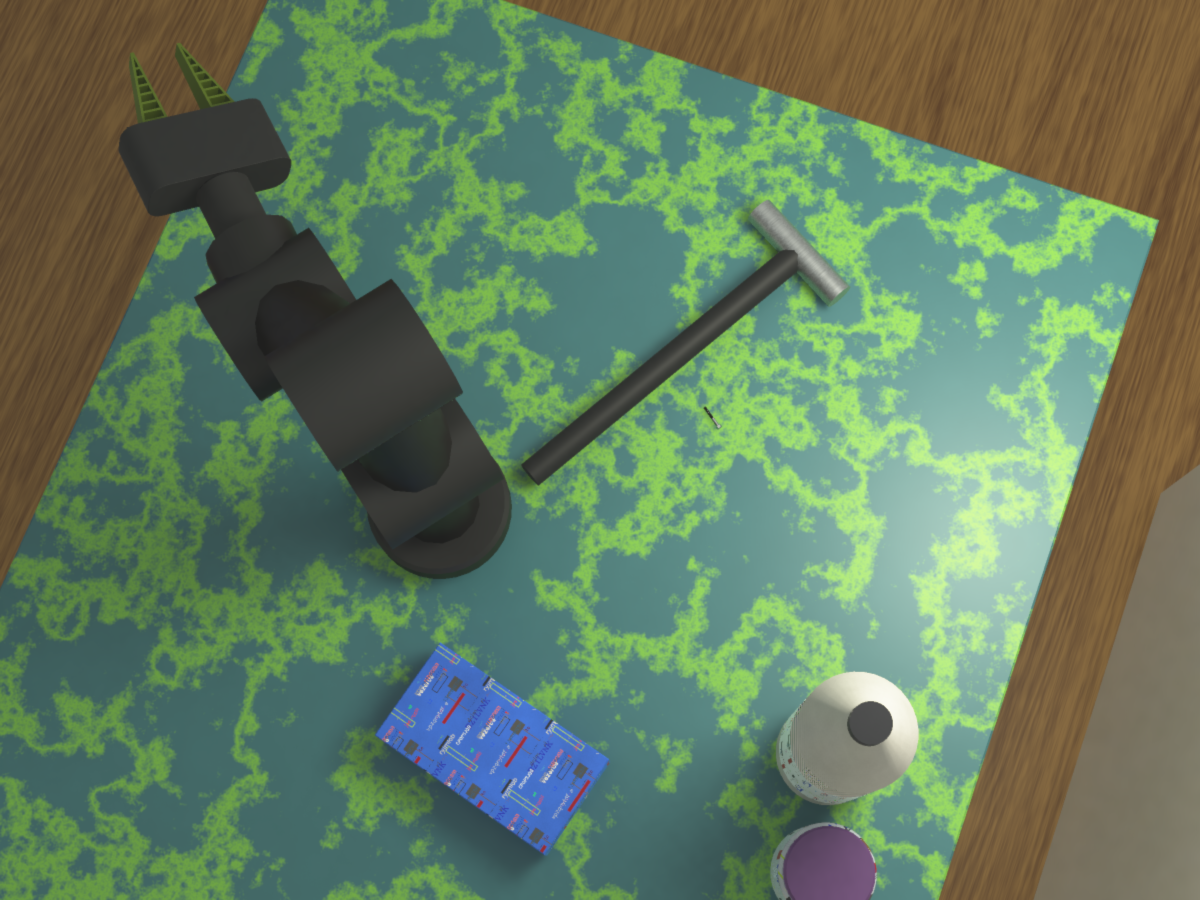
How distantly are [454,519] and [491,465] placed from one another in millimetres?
115

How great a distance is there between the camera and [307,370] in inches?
47.67

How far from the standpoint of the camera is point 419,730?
1.512m

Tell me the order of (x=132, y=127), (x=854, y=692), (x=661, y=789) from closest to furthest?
(x=854, y=692)
(x=132, y=127)
(x=661, y=789)

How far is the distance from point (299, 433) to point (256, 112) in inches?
12.06

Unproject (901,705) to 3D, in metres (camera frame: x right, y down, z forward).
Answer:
(0.219, 0.185, 1.301)

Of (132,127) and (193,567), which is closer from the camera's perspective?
(132,127)

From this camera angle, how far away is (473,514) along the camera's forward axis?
1.544 m

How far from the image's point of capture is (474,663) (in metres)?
1.566

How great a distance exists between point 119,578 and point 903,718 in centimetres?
71.5

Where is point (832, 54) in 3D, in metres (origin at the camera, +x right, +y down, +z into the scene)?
(0.339, -0.576, 2.613)

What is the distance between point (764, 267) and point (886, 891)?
55.5cm

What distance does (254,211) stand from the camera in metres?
1.409

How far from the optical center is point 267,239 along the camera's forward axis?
1.383 m

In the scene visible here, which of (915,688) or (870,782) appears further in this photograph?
(915,688)

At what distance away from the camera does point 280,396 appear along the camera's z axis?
64.05 inches

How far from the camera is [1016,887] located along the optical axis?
2335 millimetres

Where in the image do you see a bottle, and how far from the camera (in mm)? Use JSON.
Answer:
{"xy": [847, 739], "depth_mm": 1263}
